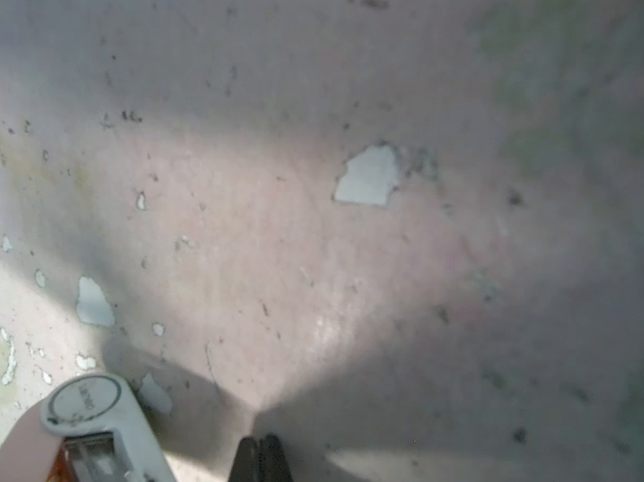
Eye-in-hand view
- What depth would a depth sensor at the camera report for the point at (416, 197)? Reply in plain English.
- Roughly 66 mm.
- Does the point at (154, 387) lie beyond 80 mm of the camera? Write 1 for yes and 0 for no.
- 1
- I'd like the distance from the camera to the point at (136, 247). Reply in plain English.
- That's 96 mm.
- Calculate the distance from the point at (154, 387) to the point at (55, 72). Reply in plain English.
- 93 mm
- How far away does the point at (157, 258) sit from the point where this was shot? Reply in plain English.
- The depth is 94 mm.
